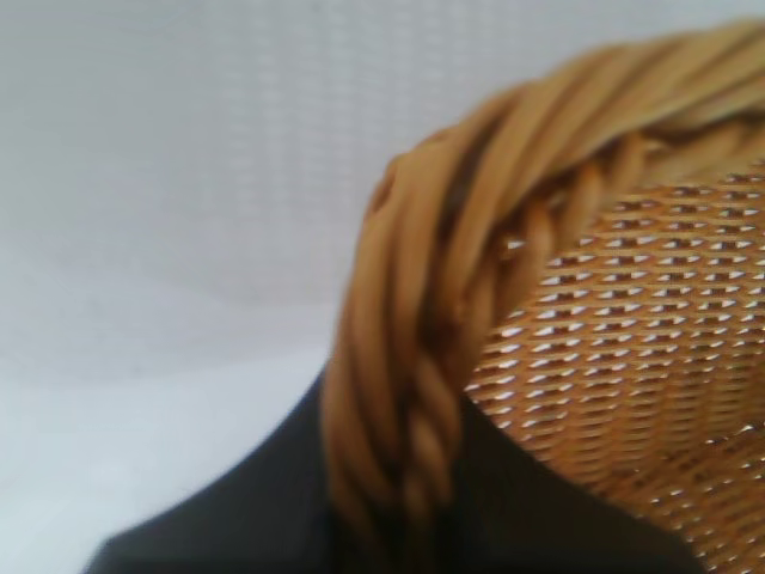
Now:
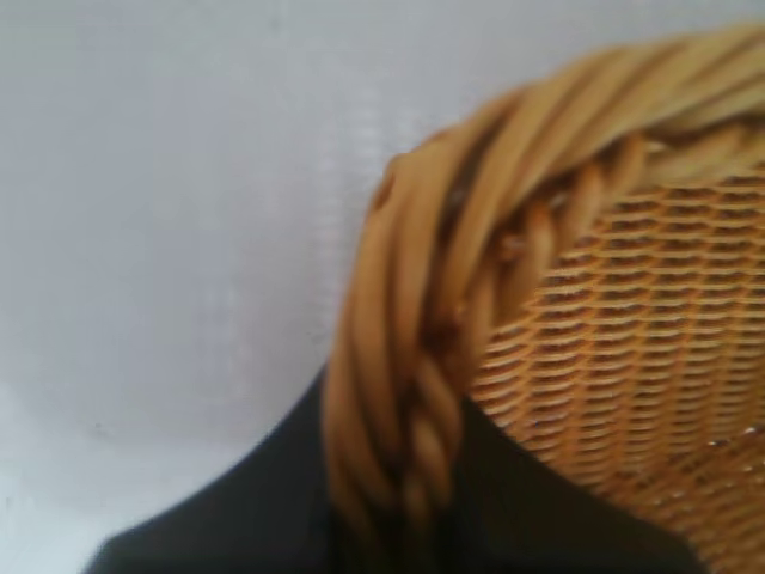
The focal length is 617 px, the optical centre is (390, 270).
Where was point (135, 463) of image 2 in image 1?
[113, 341]
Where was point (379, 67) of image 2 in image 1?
[375, 57]
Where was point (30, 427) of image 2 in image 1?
[36, 285]
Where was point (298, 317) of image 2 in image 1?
[276, 242]
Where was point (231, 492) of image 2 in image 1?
on the gripper
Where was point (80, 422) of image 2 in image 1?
[78, 291]
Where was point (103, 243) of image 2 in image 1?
[140, 140]
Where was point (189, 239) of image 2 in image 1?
[207, 154]
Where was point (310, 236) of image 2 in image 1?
[299, 175]
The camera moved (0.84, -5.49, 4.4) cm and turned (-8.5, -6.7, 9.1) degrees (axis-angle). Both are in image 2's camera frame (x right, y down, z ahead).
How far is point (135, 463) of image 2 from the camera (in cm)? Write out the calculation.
Match in image 1: (113, 341)
Lens distortion: small
With the camera's turn undone = (113, 341) rotated by (8.5, 6.7, -9.1) degrees = (205, 283)
Parallax in y = 283 - 463 = -180 px
Pixels from centre = 283 - 270 = 13 px
Depth = (focal length * move down - pixels from centre * move ahead) / parallax = (617 * (-5.49) - 13 * 4.4) / (-180) = (-3387.33 - 57.2) / (-180) = -3444.53 / (-180) = 19.1 cm
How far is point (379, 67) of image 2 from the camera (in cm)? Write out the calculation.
Match in image 1: (375, 57)
Lens distortion: small
With the camera's turn undone = (375, 57) rotated by (8.5, 6.7, -9.1) degrees = (405, -52)
Parallax in y = -52 - 67 = -119 px
Pixels from centre = -52 - 270 = -322 px
Depth = (focal length * move down - pixels from centre * move ahead) / parallax = (617 * (-5.49) - (-322) * 4.4) / (-119) = (-3387.33 - (-1416.8)) / (-119) = -1970.53 / (-119) = 16.6 cm
